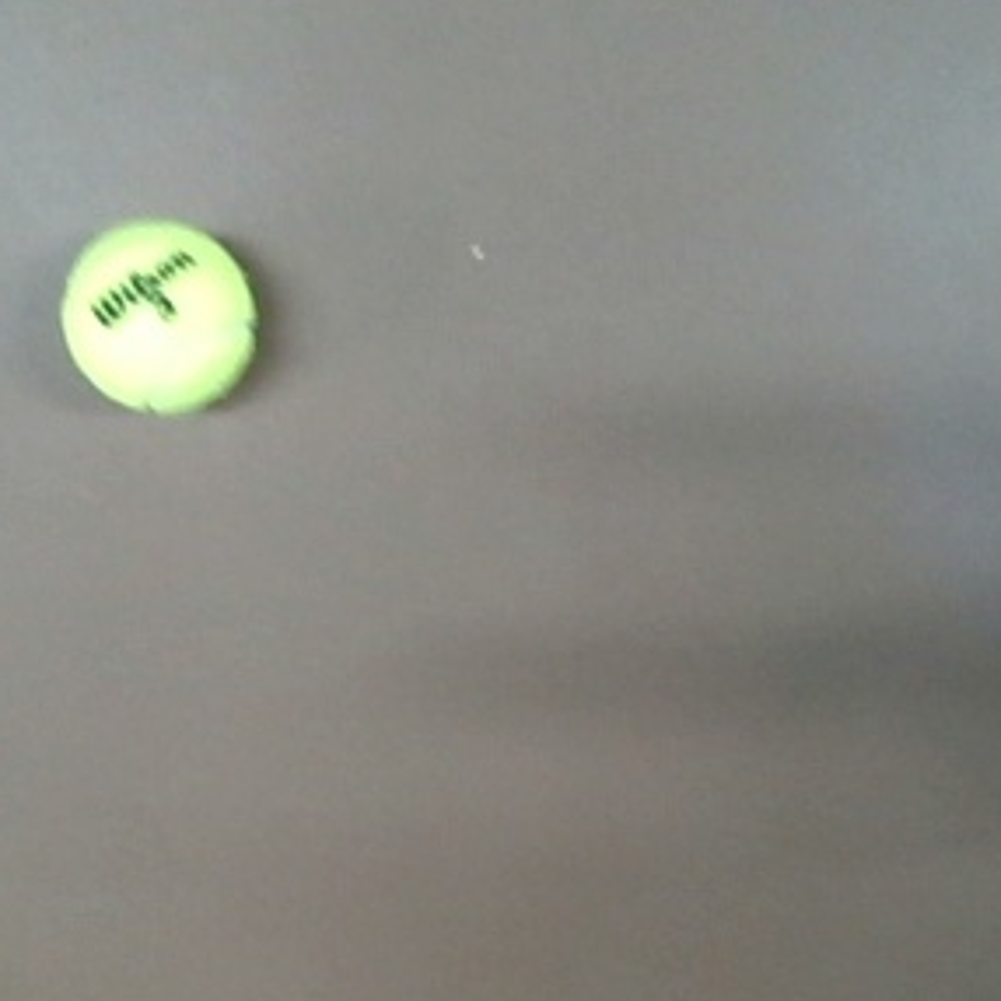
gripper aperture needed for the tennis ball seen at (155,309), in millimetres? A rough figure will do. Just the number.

68

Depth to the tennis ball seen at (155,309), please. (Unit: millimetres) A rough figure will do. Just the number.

468

